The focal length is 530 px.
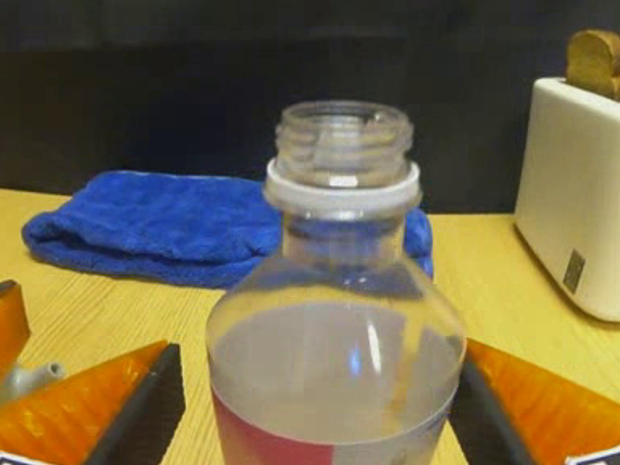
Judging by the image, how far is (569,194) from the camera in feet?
1.044

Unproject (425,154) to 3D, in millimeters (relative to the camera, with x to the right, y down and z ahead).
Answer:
(108, -80, 461)

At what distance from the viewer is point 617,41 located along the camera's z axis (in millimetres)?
278

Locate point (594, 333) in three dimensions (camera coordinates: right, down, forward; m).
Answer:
(0.178, 0.082, 0.285)

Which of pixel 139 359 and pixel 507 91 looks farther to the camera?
pixel 507 91

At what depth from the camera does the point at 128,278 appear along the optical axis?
344 mm

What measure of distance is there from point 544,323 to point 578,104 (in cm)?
16.5

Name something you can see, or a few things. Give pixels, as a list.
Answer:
- uncapped clear water bottle (338, 375)

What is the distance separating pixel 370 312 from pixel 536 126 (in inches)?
13.91

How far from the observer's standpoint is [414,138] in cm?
45.3

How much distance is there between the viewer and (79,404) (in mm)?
110

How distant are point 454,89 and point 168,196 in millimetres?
273

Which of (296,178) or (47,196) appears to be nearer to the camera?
(296,178)

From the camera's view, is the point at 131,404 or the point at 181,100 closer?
the point at 131,404

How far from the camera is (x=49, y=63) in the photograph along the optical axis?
0.408 metres

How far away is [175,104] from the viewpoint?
43.2 cm

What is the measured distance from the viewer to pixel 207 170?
46.8 cm

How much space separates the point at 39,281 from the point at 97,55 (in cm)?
23.5
